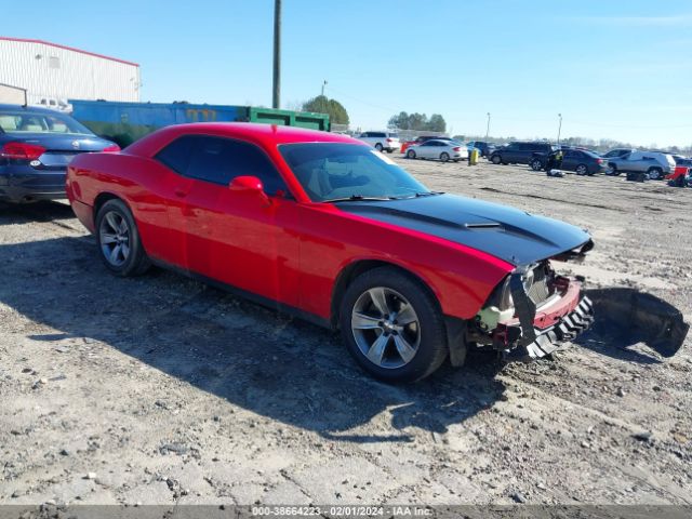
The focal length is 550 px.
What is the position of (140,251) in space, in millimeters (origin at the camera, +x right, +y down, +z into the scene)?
(-1992, -78, 5312)

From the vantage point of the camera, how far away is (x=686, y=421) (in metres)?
3.50

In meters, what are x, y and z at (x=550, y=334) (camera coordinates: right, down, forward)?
(1.35, 0.50, 3.63)

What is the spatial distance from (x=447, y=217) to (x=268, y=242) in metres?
1.32

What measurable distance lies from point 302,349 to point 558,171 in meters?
26.5

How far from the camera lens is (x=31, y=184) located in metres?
7.27

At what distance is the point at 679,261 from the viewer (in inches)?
324

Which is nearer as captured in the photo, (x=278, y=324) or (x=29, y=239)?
(x=278, y=324)

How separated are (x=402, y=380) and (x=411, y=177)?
2.13m

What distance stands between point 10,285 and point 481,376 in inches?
173

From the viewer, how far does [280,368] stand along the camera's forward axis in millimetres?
3855

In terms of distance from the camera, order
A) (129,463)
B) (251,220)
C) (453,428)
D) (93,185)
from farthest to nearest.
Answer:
1. (93,185)
2. (251,220)
3. (453,428)
4. (129,463)

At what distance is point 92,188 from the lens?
18.7 feet

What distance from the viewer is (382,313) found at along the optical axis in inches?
144

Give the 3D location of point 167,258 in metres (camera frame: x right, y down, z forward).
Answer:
(-1.63, 0.00, 5.02)

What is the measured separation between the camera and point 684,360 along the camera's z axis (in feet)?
14.6

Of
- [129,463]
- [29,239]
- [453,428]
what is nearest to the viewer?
[129,463]

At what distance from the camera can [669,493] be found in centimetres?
278

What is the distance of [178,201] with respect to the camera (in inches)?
187

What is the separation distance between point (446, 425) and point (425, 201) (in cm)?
183

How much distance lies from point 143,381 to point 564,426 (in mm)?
2669

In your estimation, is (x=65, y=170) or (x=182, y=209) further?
(x=65, y=170)
